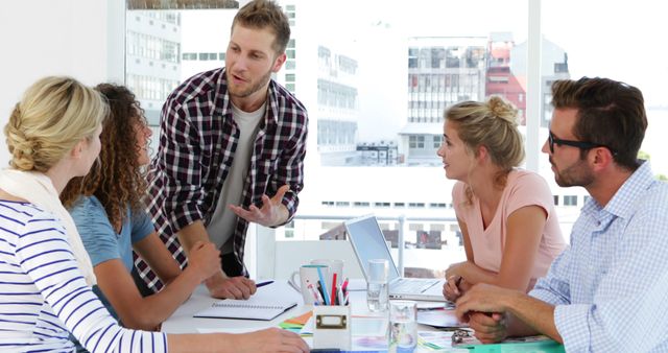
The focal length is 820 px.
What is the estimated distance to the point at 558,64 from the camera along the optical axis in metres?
4.56

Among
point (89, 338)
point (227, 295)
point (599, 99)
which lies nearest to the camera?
point (89, 338)

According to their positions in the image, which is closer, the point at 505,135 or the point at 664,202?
the point at 664,202

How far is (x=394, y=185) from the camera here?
476 cm

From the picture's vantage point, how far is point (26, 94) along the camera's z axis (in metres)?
1.69

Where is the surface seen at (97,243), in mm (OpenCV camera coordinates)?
(-594, 169, 2062)

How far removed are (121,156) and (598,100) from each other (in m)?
1.27

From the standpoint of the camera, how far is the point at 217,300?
8.11 feet

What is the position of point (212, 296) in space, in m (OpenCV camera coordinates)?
(-0.37, 0.37, 2.52)

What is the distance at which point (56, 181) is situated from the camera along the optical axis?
1.75m

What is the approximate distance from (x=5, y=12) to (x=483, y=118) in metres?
3.09

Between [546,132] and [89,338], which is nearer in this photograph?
[89,338]

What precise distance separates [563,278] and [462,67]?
268 centimetres

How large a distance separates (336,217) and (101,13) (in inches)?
70.8

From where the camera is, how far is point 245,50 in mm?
2826

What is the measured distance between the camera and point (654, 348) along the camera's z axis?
174 centimetres

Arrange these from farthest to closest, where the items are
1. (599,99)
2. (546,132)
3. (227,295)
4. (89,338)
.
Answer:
(546,132) → (227,295) → (599,99) → (89,338)

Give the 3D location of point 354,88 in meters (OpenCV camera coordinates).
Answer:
(0.12, -0.51, 4.73)

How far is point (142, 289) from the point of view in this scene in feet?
8.84

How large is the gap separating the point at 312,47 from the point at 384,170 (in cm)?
83

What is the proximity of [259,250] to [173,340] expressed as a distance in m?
3.12

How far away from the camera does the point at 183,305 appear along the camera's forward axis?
95.3 inches

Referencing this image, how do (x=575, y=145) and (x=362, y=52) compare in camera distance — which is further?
(x=362, y=52)
